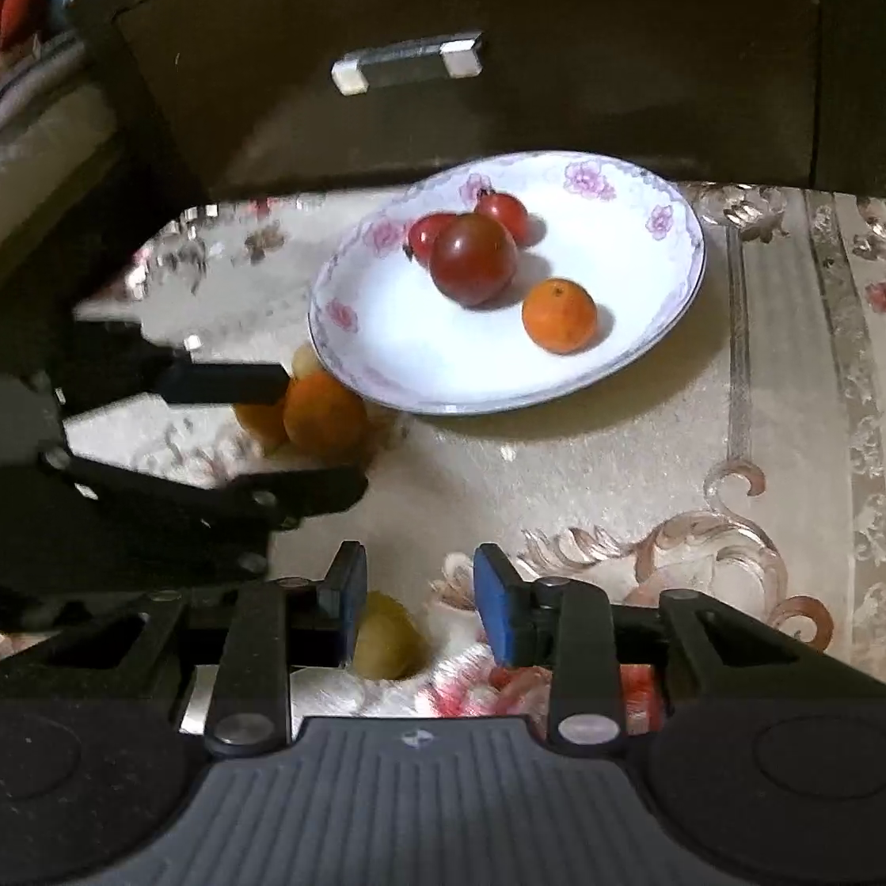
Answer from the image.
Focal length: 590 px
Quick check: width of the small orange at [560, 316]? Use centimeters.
3.2

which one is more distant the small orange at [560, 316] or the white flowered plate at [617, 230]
white flowered plate

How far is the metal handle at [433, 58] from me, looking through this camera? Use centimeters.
27.6

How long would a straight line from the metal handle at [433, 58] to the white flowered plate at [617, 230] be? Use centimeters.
13.6

